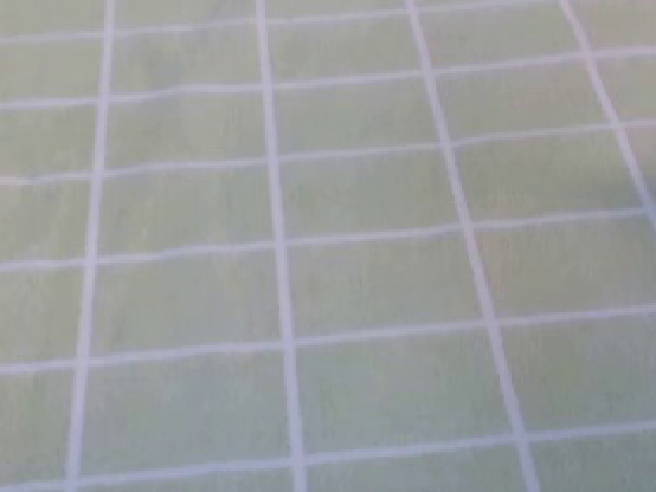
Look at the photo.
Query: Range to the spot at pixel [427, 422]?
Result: ~0.318 metres.
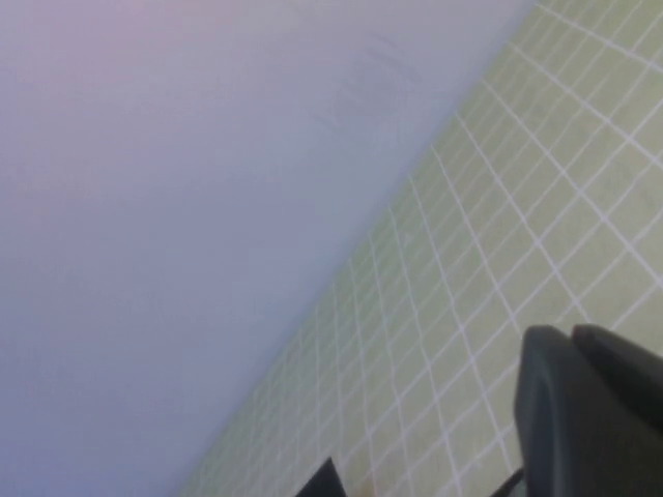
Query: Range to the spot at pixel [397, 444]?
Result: ~0.584 metres.
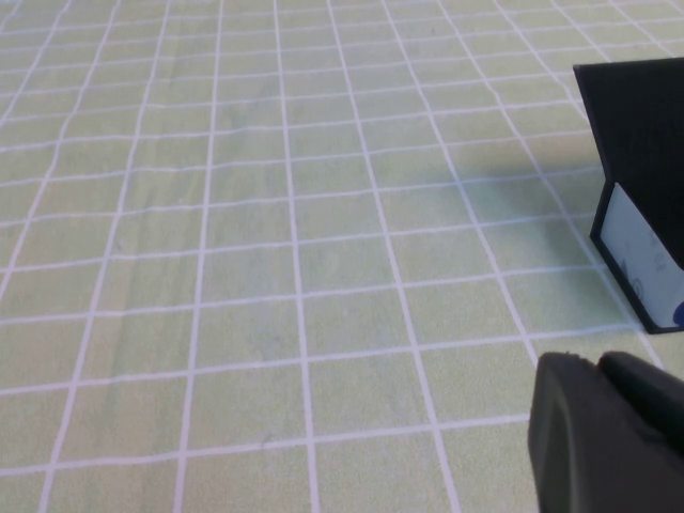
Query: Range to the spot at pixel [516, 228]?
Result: ~0.344 metres.
